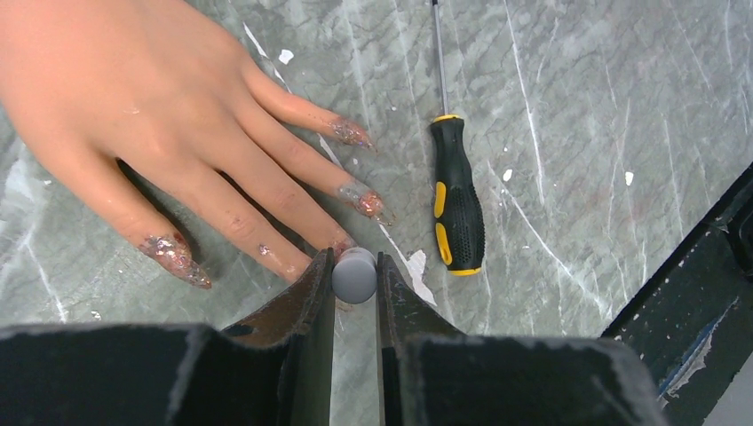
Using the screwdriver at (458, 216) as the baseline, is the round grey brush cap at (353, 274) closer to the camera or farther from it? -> closer
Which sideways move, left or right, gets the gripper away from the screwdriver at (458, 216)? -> left
